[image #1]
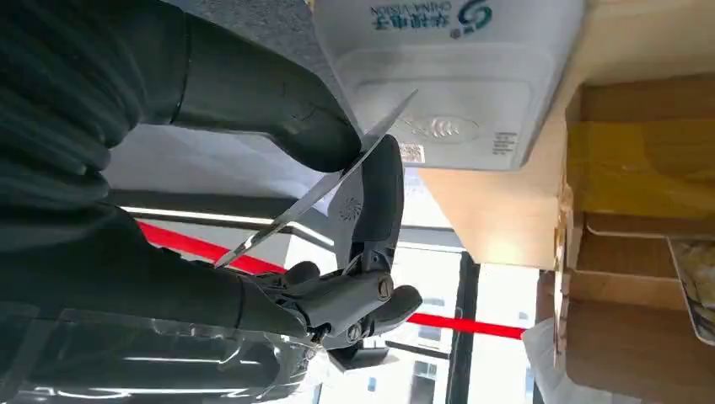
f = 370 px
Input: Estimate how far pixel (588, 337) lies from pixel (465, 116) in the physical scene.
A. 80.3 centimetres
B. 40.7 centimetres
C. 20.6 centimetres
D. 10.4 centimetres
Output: C. 20.6 centimetres
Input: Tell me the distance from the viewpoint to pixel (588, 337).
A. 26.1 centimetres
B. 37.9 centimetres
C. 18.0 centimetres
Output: A. 26.1 centimetres
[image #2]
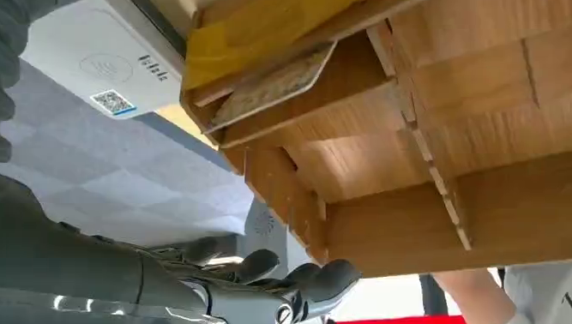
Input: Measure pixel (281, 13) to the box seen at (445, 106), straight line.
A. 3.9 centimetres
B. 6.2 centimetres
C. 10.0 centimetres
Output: C. 10.0 centimetres
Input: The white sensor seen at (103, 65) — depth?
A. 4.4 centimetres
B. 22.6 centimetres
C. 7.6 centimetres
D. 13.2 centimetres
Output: B. 22.6 centimetres
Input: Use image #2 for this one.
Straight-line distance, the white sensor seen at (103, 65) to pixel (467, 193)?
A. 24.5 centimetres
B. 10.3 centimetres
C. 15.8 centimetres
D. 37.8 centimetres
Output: A. 24.5 centimetres
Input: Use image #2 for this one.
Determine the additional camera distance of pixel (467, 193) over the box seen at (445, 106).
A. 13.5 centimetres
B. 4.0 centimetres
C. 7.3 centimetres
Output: B. 4.0 centimetres
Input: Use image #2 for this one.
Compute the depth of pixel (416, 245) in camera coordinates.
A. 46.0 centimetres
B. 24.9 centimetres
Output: B. 24.9 centimetres
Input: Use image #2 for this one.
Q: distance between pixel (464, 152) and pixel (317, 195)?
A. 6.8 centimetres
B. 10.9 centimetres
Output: B. 10.9 centimetres
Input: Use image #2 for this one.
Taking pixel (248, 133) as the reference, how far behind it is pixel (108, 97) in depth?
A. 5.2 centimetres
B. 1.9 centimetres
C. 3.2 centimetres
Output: A. 5.2 centimetres
